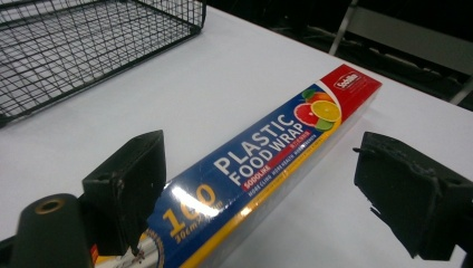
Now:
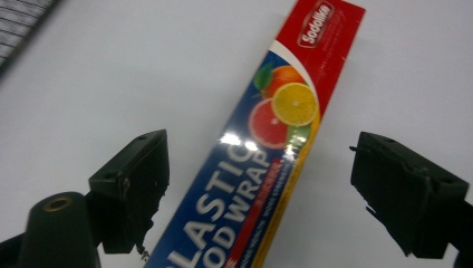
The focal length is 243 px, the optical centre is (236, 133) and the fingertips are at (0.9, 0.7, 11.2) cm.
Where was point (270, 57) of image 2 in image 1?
[314, 86]
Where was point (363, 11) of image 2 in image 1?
[380, 83]
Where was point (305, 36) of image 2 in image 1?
[339, 83]
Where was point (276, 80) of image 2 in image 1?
[315, 97]
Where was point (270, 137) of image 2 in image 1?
[306, 119]
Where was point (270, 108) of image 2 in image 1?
[309, 108]
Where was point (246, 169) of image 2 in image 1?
[287, 129]
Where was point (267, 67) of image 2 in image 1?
[311, 90]
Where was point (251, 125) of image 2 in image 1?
[295, 111]
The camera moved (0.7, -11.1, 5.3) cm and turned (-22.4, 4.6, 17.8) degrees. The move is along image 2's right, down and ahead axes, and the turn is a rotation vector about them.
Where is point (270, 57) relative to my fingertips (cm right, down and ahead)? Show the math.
Match in image 1: (314, 86)
Lens distortion: small
With the camera's turn undone = (314, 86) rotated by (22.4, -4.6, -17.8) degrees = (268, -47)
Disparity in y = -47 - 57 = -104 px
Pixels from centre = -47 - 133 = -180 px
Depth = (focal length * move down - pixels from centre * move ahead) / disparity = (243 * (-11.1) - (-180) * 5.3) / (-104) = (-2697.3 - (-954)) / (-104) = -1743.3 / (-104) = 16.8 cm
Right of the camera = (x - centre x) * depth / focal length = (270 - 236) * 16.8 / 243 = 2.4 cm
Down from the camera = (y - centre y) * depth / focal length = (57 - 133) * 16.8 / 243 = -5.3 cm
From the fingertips = (right, down, depth) - fingertips = (2.4, -5.3, 16.8) - (0.9, 0.7, 11.2) = (1.5, -6.0, 5.6) cm
Between the fingers? no
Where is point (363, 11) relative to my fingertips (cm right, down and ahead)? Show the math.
Match in image 1: (380, 83)
Lens distortion: small
With the camera's turn undone = (380, 83) rotated by (22.4, -4.6, -17.8) degrees = (341, -75)
Disparity in y = -75 - 11 = -86 px
Pixels from centre = -75 - 133 = -208 px
Depth = (focal length * move down - pixels from centre * move ahead) / disparity = (243 * (-11.1) - (-208) * 5.3) / (-86) = (-2697.3 - (-1102.4)) / (-86) = -1594.9 / (-86) = 18.5 cm
Right of the camera = (x - centre x) * depth / focal length = (363 - 236) * 18.5 / 243 = 9.7 cm
Down from the camera = (y - centre y) * depth / focal length = (11 - 133) * 18.5 / 243 = -9.3 cm
From the fingertips = (right, down, depth) - fingertips = (9.7, -9.3, 18.5) - (0.9, 0.7, 11.2) = (8.8, -10.0, 7.3) cm
Between the fingers? no
